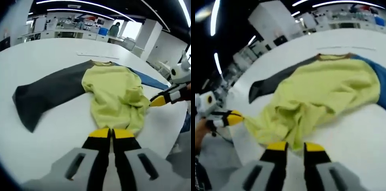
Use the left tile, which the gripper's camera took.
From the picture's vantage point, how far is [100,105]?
0.664ft

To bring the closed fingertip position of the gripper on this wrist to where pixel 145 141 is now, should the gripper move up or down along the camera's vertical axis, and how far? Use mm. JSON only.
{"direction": "down", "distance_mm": 70}

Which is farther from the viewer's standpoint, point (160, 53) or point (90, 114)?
point (160, 53)

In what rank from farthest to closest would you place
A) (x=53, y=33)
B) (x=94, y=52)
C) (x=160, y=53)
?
(x=160, y=53)
(x=53, y=33)
(x=94, y=52)

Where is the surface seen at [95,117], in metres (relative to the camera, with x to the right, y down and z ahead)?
(-0.001, 0.048, 0.181)

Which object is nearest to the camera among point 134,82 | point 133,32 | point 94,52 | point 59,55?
point 134,82

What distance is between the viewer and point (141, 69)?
50.7 centimetres

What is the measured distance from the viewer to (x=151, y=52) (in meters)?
3.875

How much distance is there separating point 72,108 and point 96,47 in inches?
25.20

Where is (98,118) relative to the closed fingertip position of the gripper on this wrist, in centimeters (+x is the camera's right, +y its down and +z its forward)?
(-1.3, 0.3, 5.6)

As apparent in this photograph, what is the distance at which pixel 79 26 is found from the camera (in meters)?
3.990

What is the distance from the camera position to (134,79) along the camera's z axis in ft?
1.069

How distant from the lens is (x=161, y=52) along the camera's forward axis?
10.817 feet

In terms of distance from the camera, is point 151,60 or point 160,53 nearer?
point 160,53

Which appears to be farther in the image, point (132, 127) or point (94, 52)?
point (94, 52)

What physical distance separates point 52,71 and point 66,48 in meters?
0.322

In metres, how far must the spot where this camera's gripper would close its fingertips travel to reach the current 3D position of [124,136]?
0.043

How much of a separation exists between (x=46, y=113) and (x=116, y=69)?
1.070ft

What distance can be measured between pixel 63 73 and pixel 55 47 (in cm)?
36.5

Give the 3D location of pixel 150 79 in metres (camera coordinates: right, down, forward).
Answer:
(0.332, -0.097, 0.425)

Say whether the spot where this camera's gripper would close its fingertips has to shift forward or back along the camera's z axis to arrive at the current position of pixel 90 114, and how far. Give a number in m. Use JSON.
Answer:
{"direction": "forward", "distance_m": 0.069}

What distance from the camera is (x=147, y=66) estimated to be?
64.0 centimetres

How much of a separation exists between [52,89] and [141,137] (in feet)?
0.866

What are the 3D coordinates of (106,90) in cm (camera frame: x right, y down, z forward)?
(3.1, -1.5, 24.0)

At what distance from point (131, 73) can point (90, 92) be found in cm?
23.2

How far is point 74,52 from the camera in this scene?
17.91 inches

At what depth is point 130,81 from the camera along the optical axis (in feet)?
1.031
